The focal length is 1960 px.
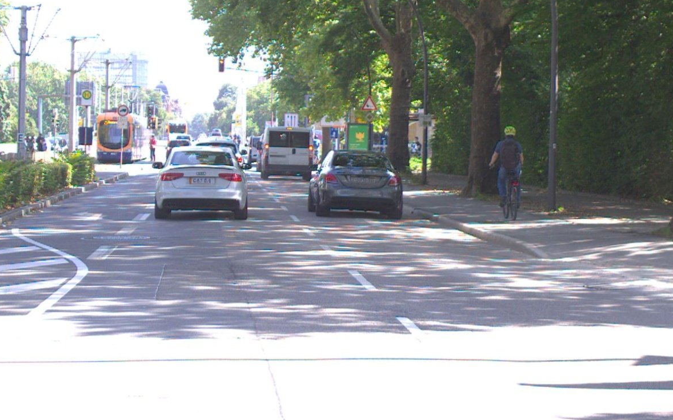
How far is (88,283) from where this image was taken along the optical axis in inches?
820

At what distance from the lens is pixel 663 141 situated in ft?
156

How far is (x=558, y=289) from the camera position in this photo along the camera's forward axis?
21.4 m

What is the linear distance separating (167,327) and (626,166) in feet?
123

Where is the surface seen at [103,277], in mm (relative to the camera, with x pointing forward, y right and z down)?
(21806, -2599, 754)

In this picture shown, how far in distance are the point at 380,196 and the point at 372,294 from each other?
66.4ft

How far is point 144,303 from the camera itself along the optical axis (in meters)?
18.5

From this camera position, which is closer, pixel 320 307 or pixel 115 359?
pixel 115 359

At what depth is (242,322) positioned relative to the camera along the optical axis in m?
16.6

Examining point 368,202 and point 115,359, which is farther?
point 368,202

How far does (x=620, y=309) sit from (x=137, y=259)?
7905 millimetres

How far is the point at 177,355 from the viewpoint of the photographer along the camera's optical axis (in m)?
14.0

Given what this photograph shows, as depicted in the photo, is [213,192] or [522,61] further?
[522,61]

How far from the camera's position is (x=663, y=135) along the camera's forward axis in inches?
1879

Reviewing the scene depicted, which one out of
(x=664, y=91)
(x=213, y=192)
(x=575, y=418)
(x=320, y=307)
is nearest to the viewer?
(x=575, y=418)

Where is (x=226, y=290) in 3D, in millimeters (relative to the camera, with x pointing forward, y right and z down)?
(20010, -1124, 821)

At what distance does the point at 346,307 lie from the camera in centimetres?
1839

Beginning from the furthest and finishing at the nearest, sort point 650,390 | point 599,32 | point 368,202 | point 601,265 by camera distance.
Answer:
point 599,32
point 368,202
point 601,265
point 650,390

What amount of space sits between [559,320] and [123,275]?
6.20 m

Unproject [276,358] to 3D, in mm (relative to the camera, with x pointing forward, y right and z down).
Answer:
(13961, -431, 1052)

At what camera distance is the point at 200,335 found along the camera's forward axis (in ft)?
50.8

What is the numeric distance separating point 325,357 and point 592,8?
3216 centimetres

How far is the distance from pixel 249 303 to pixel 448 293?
277cm
